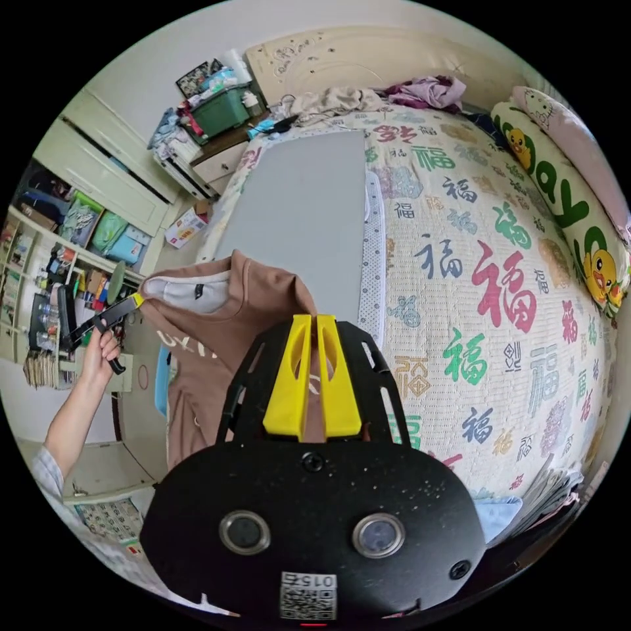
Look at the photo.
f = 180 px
How far does the camera sit from pixel <472, 231>, in centimetres? Tell me briefly.
Answer:
That's 34.2 centimetres.
nearer the camera? pixel <355, 186> or pixel <345, 301>
Tell me briefly.
Answer:
Pixel <345, 301>.
Report the depth value at pixel <457, 259>. Report lengths in centimetres. Tell me briefly.
Answer:
33.3 centimetres.
Find the distance between pixel <355, 186> and pixel <254, 177>. Report lengths in centimetres. Tell me briefly.
Answer:
Estimated: 43.6 centimetres.
Please report the distance between the lens and pixel <292, 173>. Report lengths in centimetres. Tell me briefly.
Answer:
Approximately 53.6 centimetres.
Which sits further from the lens, pixel <369, 221> or pixel <254, 177>? Tell me briefly.
Answer:
Pixel <254, 177> is farther.
how far is pixel <472, 231> from pixel <369, 221> in real life
Report lengths in centimetres. Tell me briefly.
Answer:
Just about 28.1 centimetres.
